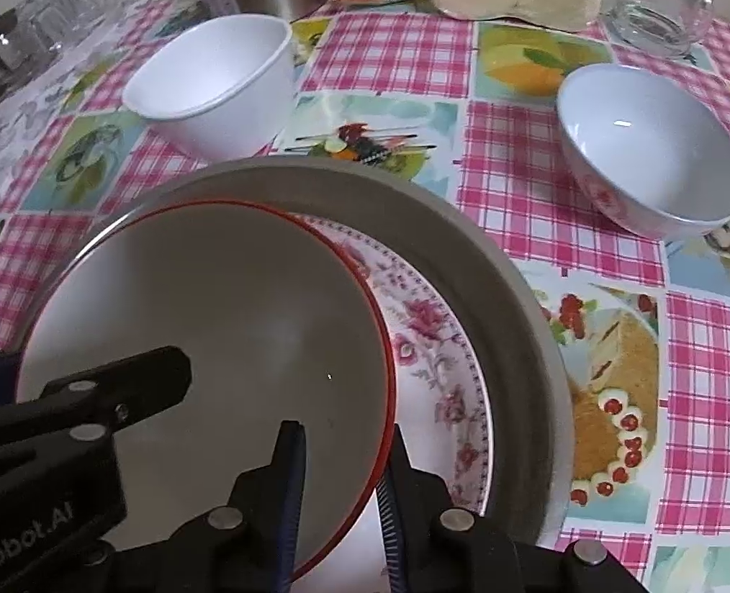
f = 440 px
**Is the square white bowl seen at (212, 81) farther from the camera than the floral plate seen at (438, 379), or is it the other way around?**
The square white bowl

**Is the distance from the camera to the red-rimmed white plate seen at (208, 307) greater than the distance to the round white bowl seen at (654, 149)?**
No

**So is the surface at (194, 101) further from the camera than 20in, would you say?**
No

**Farther one, the steel basin seen at (510, 286) or the surface at (645, 145)?**
The surface at (645, 145)

**What distance is the surface at (302, 87) from the camera at?**
11.9in

**Please determine how far apart the steel basin seen at (510, 286) and the square white bowl seen at (212, 81) are.**
9.9in

**Find the depth of the surface at (658, 342).**
7.3in

